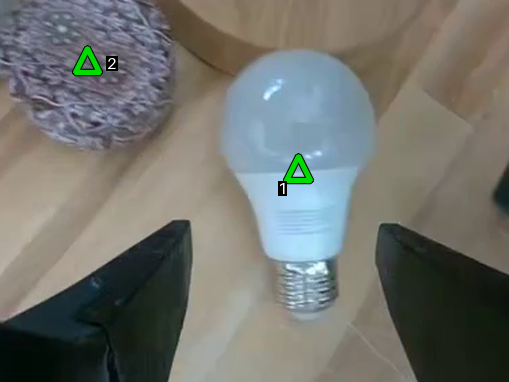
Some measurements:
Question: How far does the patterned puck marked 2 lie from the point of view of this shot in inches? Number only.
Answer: 6.0

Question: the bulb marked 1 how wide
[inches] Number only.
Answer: 1.8

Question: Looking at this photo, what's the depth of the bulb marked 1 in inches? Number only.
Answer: 6.2

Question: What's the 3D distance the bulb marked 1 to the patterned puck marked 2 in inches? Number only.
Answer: 3.3

